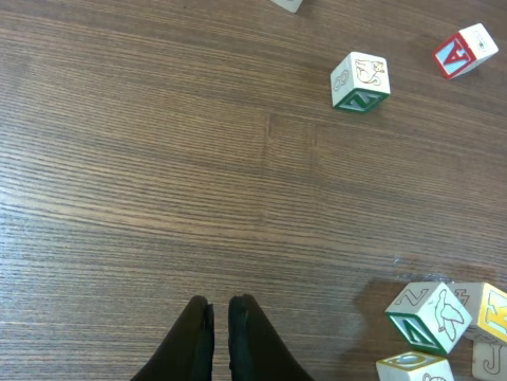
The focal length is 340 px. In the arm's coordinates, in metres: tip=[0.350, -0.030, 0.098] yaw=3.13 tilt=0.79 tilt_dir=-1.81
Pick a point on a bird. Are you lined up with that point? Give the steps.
Bird: pixel (449, 316)
Where the gripper would land if it went straight down: (179, 306)
Error right in the image ≈ 0.158 m
Error up in the image ≈ -0.004 m
Image right, in the arm's axes = (cos(yaw), sin(yaw)) = (cos(3.13), sin(3.13)) = (-1.000, 0.012)
Image up, in the arm's axes = (-sin(yaw), cos(yaw)) = (-0.012, -1.000)
Move = error right * image right + error up * image up = 0.158 * (-1.000, 0.012) + (-0.004) * (-0.012, -1.000) = (-0.158, 0.006) m
Target = tip + move = (0.350, -0.030) + (-0.158, 0.006) = (0.192, -0.024) m
Distance to move = sqrt((-0.158)^2 + 0.006^2) = 0.158 m
Lined up (within 0.02 m)? 0.158 >= 0.02, so no
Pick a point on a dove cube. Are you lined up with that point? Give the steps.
Dove cube: pixel (428, 313)
Where the gripper would land if it went straight down: (179, 306)
Error right in the image ≈ 0.144 m
Error up in the image ≈ -0.002 m
Image right, in the arm's axes = (cos(yaw), sin(yaw)) = (cos(3.13), sin(3.13)) = (-1.000, 0.012)
Image up, in the arm's axes = (-sin(yaw), cos(yaw)) = (-0.012, -1.000)
Move = error right * image right + error up * image up = 0.144 * (-1.000, 0.012) + (-0.002) * (-0.012, -1.000) = (-0.144, 0.004) m
Target = tip + move = (0.350, -0.030) + (-0.144, 0.004) = (0.206, -0.026) m
Distance to move = sqrt((-0.144)^2 + 0.004^2) = 0.144 m
Lined up (within 0.02 m)? 0.144 >= 0.02, so no
